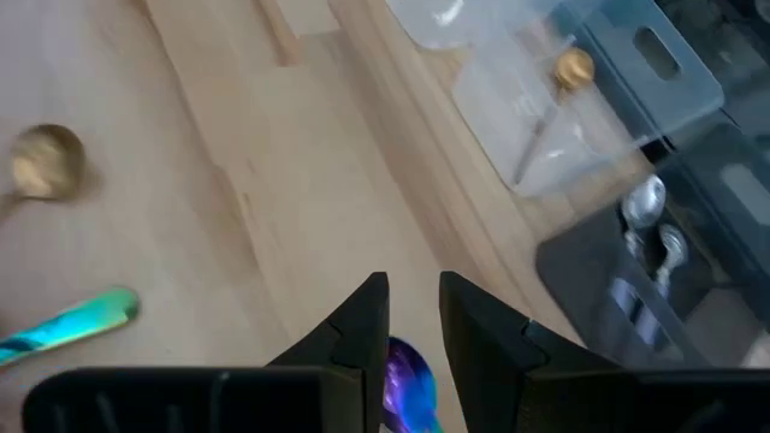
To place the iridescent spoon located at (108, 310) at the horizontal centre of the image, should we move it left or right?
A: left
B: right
B
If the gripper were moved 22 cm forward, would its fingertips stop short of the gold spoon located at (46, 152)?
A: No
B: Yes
A
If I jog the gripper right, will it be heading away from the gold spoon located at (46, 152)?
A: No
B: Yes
B
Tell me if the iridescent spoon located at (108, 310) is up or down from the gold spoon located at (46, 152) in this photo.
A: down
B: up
A
